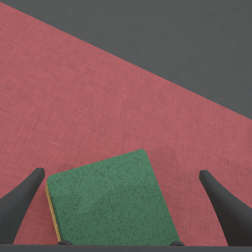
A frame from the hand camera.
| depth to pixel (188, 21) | 1.415 m |
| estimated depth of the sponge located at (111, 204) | 0.127 m |
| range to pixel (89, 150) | 0.170 m |
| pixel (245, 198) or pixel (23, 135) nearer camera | pixel (23, 135) |
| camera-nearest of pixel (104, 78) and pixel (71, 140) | pixel (71, 140) |
